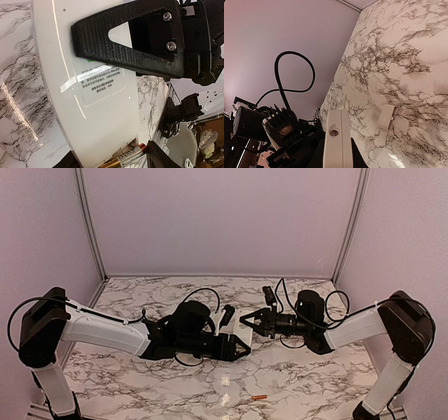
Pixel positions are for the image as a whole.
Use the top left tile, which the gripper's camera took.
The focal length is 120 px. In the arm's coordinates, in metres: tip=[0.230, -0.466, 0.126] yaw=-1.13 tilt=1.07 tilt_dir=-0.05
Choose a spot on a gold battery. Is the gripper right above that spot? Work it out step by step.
Gold battery: pixel (126, 158)
Spot straight below the gripper: (115, 147)
Offset right in the picture: about 0.002 m
Offset up in the picture: about -0.008 m
Picture right, in the arm's axes = (cos(yaw), sin(yaw)) = (cos(-1.13), sin(-1.13)) = (0.427, -0.904)
Picture up, in the arm's axes = (-sin(yaw), cos(yaw)) = (0.904, 0.427)
Move = offset right * picture right + offset up * picture up = 0.002 * (0.427, -0.904) + (-0.008) * (0.904, 0.427) = (-0.006, -0.005) m
Target = tip + move = (0.230, -0.466) + (-0.006, -0.005) = (0.224, -0.471) m
Distance to move = sqrt((-0.006)^2 + (-0.005)^2) = 0.008 m
Lined up (within 0.02 m)? 0.008 < 0.02, so yes
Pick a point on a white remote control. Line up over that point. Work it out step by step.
White remote control: pixel (101, 105)
Spot straight below the gripper: (115, 147)
Offset right in the picture: about -0.037 m
Offset up in the picture: about 0.024 m
Picture right, in the arm's axes = (cos(yaw), sin(yaw)) = (cos(-1.13), sin(-1.13)) = (0.427, -0.904)
Picture up, in the arm's axes = (-sin(yaw), cos(yaw)) = (0.904, 0.427)
Move = offset right * picture right + offset up * picture up = -0.037 * (0.427, -0.904) + 0.024 * (0.904, 0.427) = (0.006, 0.044) m
Target = tip + move = (0.230, -0.466) + (0.006, 0.044) = (0.236, -0.422) m
Distance to move = sqrt(0.006^2 + 0.044^2) = 0.044 m
Lined up already (within 0.02 m)? 0.044 >= 0.02, so no
